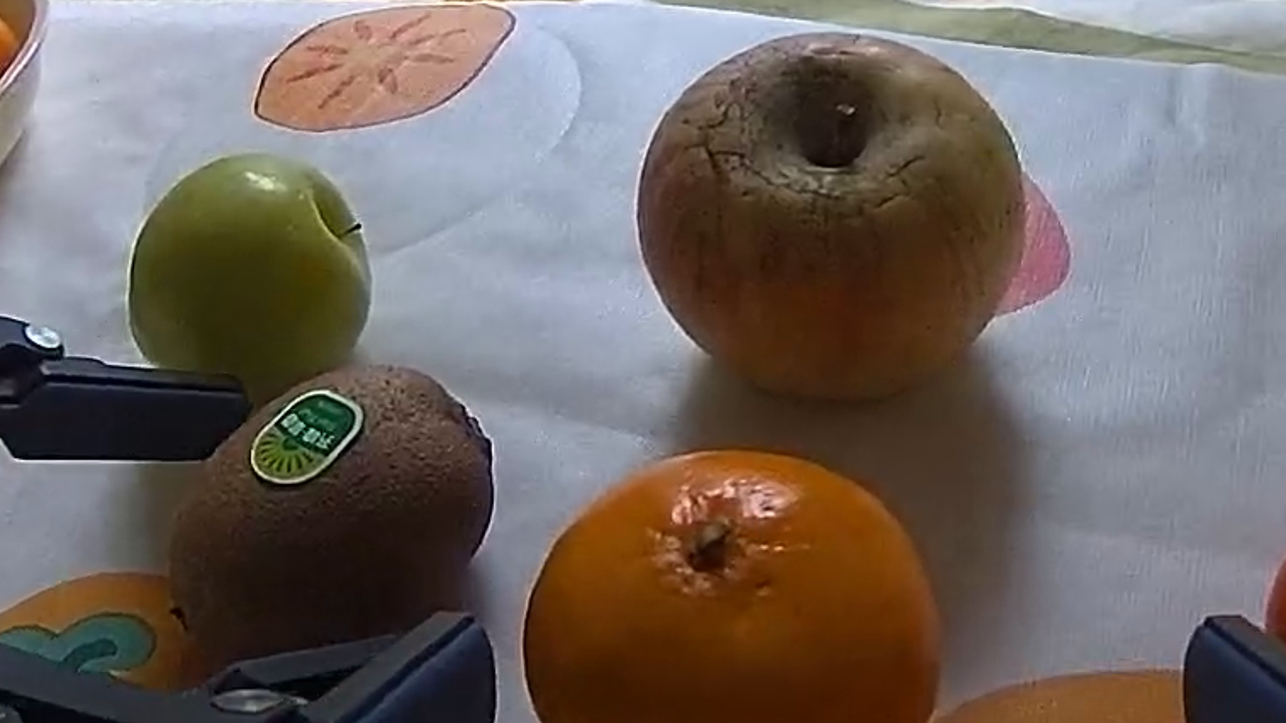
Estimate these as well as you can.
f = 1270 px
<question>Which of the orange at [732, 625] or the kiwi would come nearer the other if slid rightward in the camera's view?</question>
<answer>the kiwi</answer>
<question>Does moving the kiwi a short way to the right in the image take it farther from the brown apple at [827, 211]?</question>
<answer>no</answer>
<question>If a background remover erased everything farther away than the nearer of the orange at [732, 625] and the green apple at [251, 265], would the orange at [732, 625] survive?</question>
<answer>yes</answer>
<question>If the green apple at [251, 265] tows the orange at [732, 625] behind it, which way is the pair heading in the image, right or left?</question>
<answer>left</answer>
